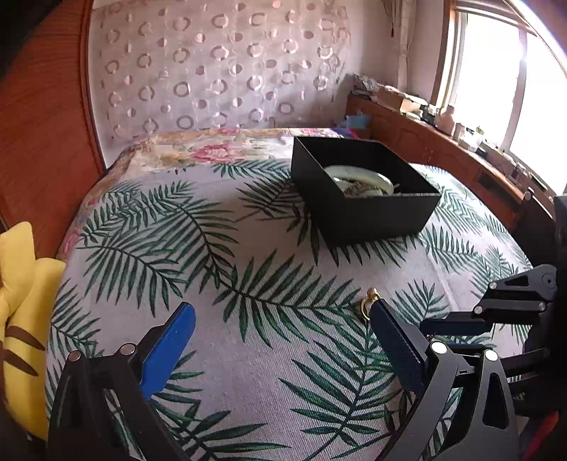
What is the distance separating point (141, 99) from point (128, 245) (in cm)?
197.6

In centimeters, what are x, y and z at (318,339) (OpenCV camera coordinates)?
(2.3, 6.5, 13.4)

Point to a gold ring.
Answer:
(370, 297)

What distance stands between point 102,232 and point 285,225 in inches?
8.04

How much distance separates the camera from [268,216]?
21.5 centimetres

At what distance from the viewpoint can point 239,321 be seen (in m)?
0.139

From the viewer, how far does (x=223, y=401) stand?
9.9 centimetres

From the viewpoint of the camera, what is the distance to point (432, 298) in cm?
16.0

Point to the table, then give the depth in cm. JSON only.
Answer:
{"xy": [247, 372], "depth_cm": 11.5}

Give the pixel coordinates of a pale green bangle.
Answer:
[358,175]

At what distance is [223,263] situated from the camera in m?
0.171

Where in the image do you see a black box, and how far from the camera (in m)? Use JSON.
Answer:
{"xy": [378, 217], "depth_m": 0.177}

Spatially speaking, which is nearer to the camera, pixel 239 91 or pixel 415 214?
pixel 415 214

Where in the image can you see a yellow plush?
[21, 312]

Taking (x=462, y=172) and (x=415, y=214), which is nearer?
(x=415, y=214)

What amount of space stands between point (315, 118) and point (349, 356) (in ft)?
7.280

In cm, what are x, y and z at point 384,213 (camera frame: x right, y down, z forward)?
(8.8, -2.5, 17.4)

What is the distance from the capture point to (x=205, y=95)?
4.894 ft

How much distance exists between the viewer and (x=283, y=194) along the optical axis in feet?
0.805

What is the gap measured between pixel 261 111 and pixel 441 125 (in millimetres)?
1564

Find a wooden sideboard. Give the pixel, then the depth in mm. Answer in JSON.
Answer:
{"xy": [442, 156], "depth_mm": 1073}

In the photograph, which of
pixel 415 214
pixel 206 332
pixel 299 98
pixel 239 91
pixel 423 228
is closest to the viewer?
pixel 206 332

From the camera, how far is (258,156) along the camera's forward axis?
0.970 metres
